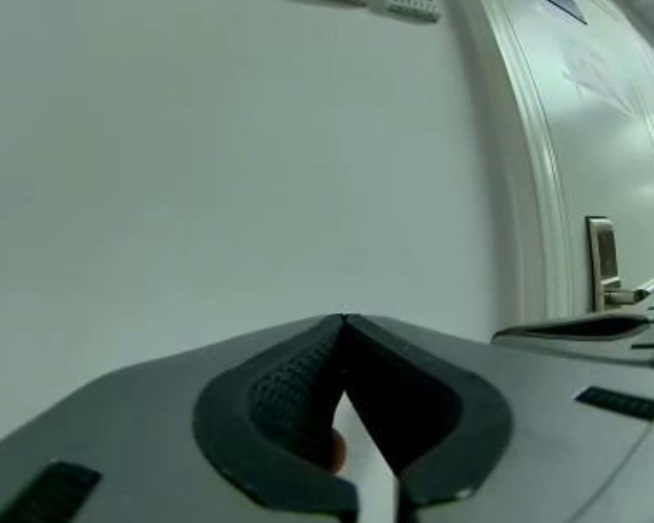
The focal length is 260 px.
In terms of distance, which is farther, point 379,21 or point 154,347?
point 379,21

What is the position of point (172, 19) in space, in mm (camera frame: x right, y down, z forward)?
(-206, -287, 212)

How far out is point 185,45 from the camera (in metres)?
0.22

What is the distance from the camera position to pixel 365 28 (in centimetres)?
24.9

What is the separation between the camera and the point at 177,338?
223mm

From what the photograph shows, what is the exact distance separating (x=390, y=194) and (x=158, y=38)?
0.34m

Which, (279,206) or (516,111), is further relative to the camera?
(516,111)

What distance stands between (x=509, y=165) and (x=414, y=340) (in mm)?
308

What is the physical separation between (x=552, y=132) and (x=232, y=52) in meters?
0.49

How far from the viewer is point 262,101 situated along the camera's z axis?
0.23 meters

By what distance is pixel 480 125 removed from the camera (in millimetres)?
270

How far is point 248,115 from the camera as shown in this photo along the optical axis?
22.9cm

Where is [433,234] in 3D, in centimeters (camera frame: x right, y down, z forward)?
(10.9, -2.4, 25.6)

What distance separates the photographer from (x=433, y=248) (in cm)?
25.6

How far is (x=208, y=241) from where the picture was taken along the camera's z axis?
22.6 centimetres

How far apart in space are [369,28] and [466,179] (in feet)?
0.78

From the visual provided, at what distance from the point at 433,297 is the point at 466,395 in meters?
0.21

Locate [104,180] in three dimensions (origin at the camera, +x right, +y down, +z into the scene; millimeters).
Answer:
(-224, -66, 210)

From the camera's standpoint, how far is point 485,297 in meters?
0.27

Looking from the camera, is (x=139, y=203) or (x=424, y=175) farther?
(x=424, y=175)

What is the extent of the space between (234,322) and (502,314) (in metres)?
0.28
